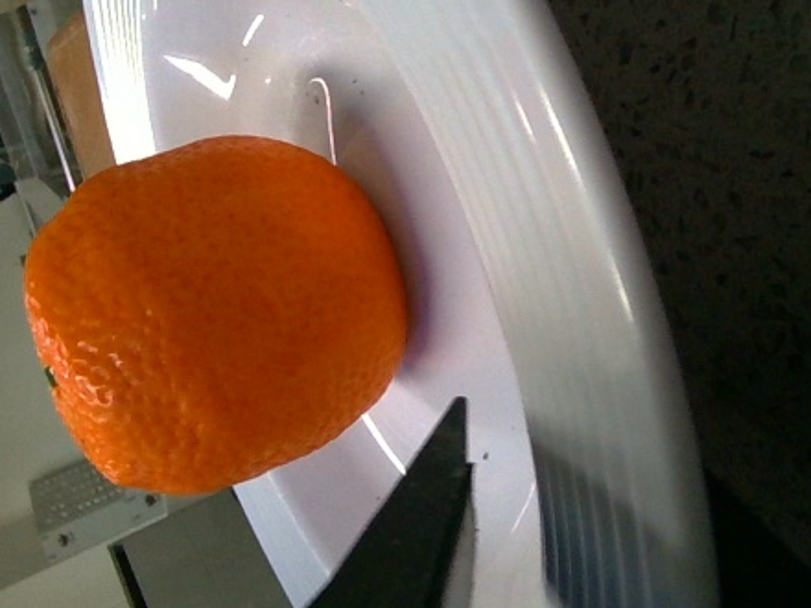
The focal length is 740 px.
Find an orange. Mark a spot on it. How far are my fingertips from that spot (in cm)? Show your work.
Where the fingertips would meet: at (524, 417), depth ≈ 10.0 cm
Orange: at (214, 290), depth ≈ 12.4 cm
Forward = object depth - fingertip depth = 12.4 - 10.0 = 2.4 cm
Right of the fingertips ≈ -5.1 cm
Down from the fingertips ≈ -1.6 cm
Distance = √(forward² + right² + down²) = √(2.4² + (-5.1)² + (-1.6)²) = 5.9 cm
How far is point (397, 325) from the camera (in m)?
0.150
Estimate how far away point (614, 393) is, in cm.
6.3
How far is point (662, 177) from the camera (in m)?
0.099
